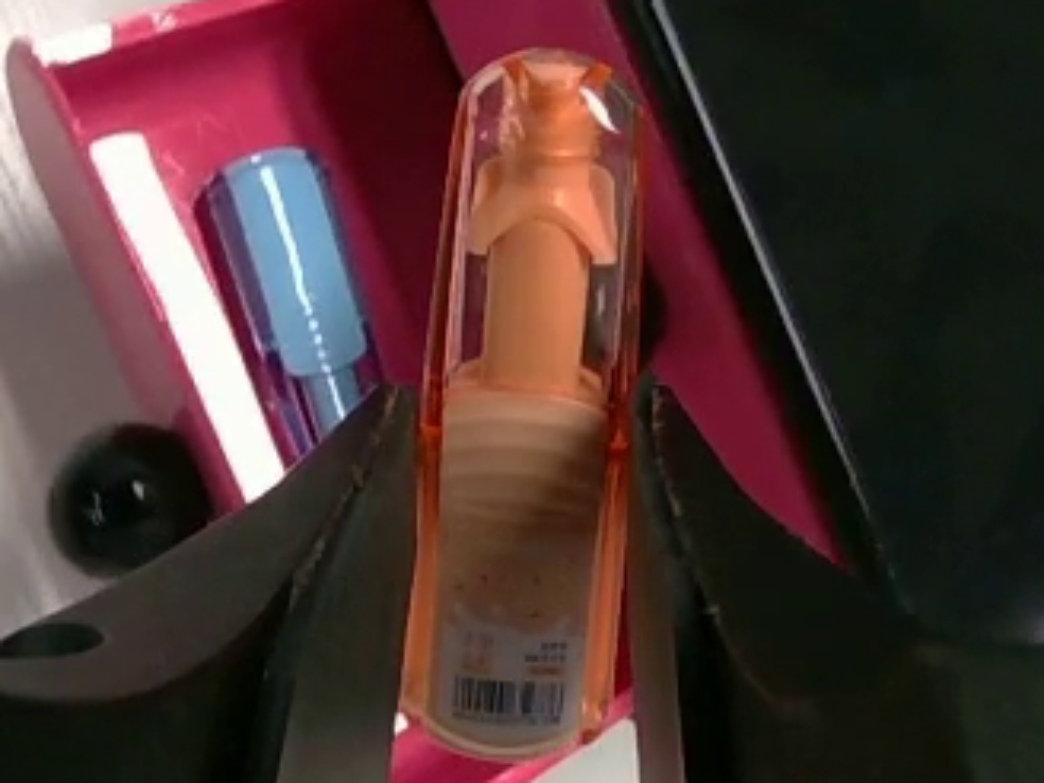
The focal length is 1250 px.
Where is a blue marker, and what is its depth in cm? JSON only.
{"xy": [284, 294], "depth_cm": 26.3}
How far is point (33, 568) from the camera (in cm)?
30.7
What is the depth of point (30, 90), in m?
0.242
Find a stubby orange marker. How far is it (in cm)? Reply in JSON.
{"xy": [520, 294], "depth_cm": 14.2}
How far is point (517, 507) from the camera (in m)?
0.137
